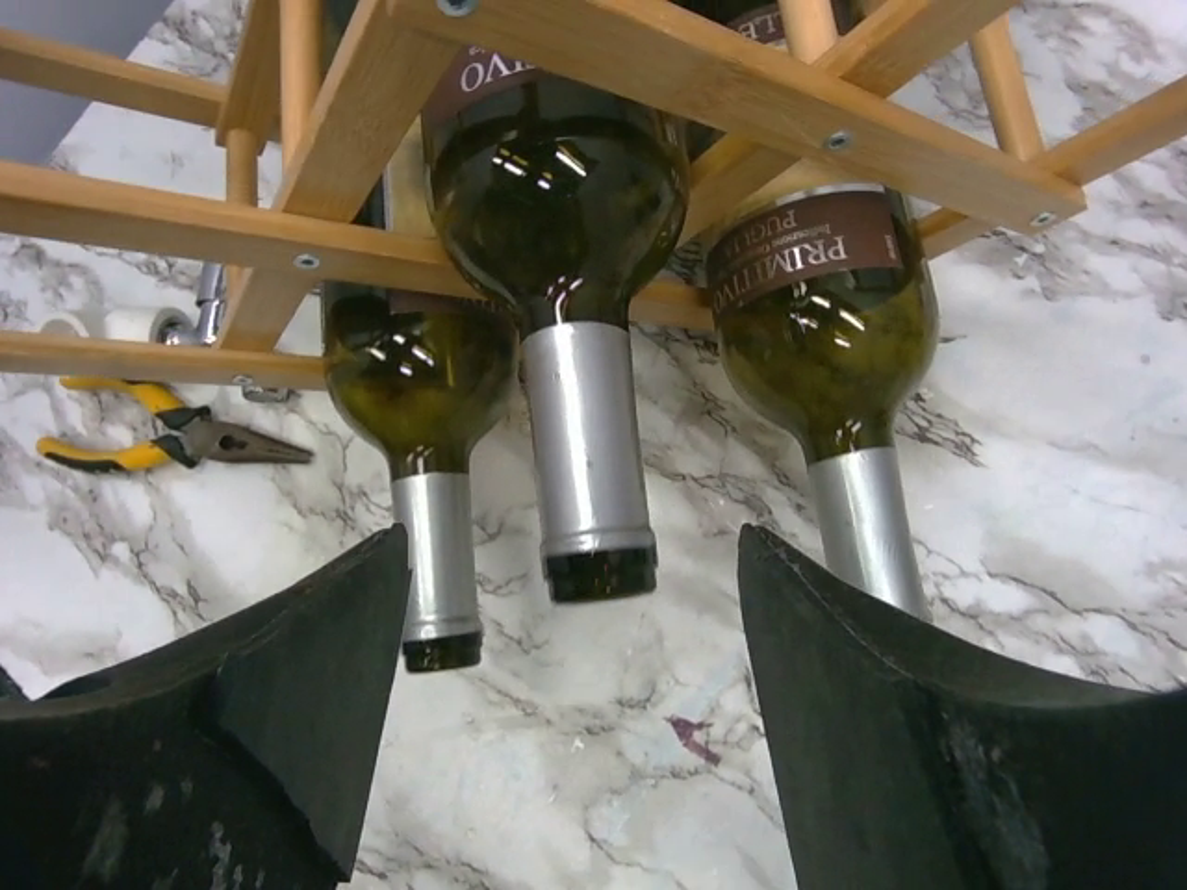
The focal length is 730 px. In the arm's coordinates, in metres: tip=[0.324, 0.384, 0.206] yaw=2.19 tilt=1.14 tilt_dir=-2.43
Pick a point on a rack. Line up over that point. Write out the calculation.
Rack: at (742, 91)
Where the gripper would land: (595, 558)
Error right in the image ≈ 0.042 m
Error up in the image ≈ 0.100 m
Image right, in the arm's axes = (cos(yaw), sin(yaw)) = (cos(2.19), sin(2.19)) = (-0.580, 0.814)
Image up, in the arm's axes = (-sin(yaw), cos(yaw)) = (-0.814, -0.580)
Move = error right · image right + error up · image up = 0.042 · (-0.580, 0.814) + 0.100 · (-0.814, -0.580) = (-0.106, -0.024) m
Target = tip + move = (0.324, 0.384) + (-0.106, -0.024) = (0.218, 0.360) m
Length of the move = √((-0.106)² + (-0.024)²) = 0.109 m
Already lined up (within 0.02 m)? 0.109 ≥ 0.02, so no
